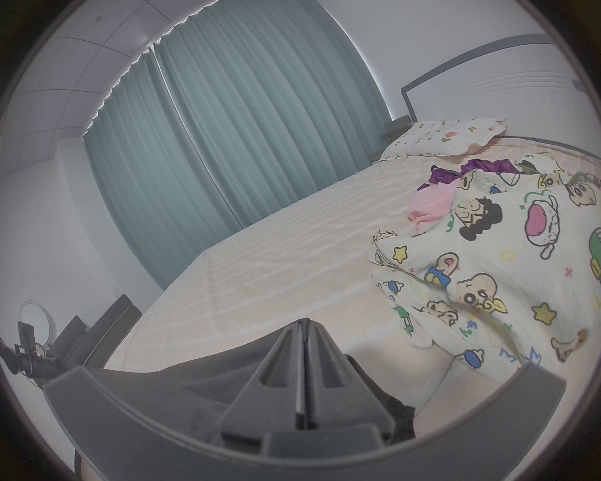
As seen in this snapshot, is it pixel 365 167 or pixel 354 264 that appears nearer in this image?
pixel 354 264

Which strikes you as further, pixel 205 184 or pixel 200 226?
pixel 200 226

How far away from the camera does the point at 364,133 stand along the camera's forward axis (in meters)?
1.252

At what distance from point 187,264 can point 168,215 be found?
618 mm

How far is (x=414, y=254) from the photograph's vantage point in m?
0.152

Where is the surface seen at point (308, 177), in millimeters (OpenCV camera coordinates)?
(73, -554, 1365)

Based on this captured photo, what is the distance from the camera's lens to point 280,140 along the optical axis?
4.041 ft

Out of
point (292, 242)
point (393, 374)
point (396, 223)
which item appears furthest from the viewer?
point (292, 242)

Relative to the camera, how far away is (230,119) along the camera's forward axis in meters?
1.122

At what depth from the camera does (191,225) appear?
151.1 cm

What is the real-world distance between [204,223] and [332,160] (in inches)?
53.93

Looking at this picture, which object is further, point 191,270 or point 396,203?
point 191,270

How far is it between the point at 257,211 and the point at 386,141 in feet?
4.600

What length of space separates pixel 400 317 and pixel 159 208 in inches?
83.47

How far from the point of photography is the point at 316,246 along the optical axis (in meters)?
0.395

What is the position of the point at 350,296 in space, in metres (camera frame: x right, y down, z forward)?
(0.072, 0.079, 0.219)

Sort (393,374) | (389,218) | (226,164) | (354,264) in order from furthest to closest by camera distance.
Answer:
(226,164) → (389,218) → (354,264) → (393,374)

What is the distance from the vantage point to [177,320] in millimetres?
385

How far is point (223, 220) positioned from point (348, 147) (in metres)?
1.348

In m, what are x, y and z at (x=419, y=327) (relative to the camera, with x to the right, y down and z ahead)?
(0.114, 0.083, 0.123)

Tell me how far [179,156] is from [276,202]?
106.6 cm

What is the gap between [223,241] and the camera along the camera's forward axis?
3.755 ft

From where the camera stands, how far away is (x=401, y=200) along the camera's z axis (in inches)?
15.27
